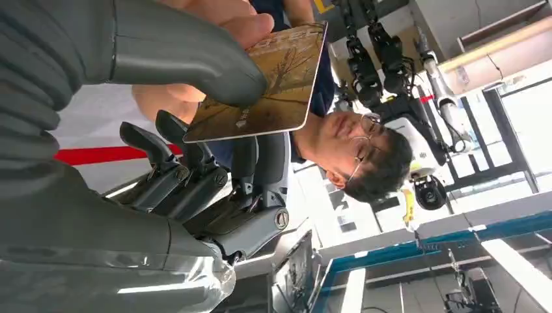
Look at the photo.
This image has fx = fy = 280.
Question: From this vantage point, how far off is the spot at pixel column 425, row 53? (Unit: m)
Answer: 1.56 m

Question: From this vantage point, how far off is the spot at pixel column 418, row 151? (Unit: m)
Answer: 1.55 m

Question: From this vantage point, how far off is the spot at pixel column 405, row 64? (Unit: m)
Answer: 1.68 m

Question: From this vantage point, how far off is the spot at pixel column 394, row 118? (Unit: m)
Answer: 1.67 m

